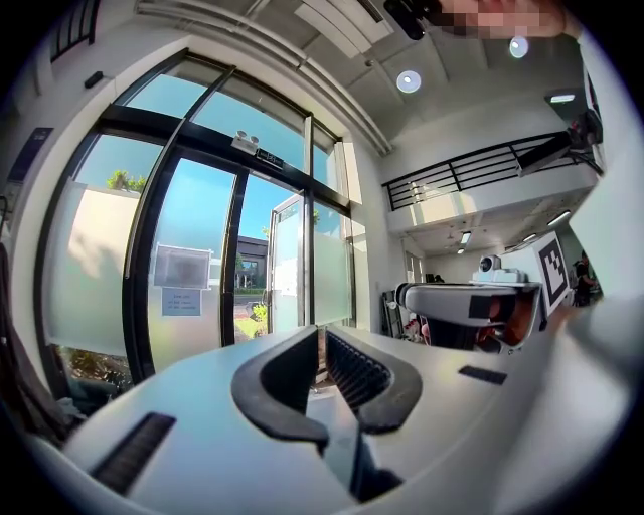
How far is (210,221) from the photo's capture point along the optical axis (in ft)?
3.852

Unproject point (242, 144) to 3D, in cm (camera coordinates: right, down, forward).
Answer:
(-89.6, -127.7, 137.2)

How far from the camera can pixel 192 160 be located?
106.5 cm

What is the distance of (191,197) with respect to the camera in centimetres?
106.4

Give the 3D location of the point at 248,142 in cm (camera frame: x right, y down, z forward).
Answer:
(-85.4, -134.2, 142.6)

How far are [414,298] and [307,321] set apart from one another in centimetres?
126.9

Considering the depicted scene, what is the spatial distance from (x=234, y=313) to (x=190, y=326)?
0.395 meters

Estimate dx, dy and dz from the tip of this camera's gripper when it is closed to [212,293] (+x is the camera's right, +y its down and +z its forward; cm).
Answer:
(-93.5, 25.5, 101.4)

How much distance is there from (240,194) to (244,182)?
0.154 m

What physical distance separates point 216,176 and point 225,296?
3.792 ft

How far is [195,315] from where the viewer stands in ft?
3.276

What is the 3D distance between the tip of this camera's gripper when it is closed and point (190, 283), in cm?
143.0

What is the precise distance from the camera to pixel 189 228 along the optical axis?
3.435 feet

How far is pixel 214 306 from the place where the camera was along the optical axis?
1.115 meters

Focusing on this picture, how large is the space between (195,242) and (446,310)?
60.28 inches

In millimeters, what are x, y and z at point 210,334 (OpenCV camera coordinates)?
(-937, 657, 1043)

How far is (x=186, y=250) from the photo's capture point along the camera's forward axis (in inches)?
40.20

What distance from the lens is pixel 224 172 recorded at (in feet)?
4.227

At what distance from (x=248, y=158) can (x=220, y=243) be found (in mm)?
997

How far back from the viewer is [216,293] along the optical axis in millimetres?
1141
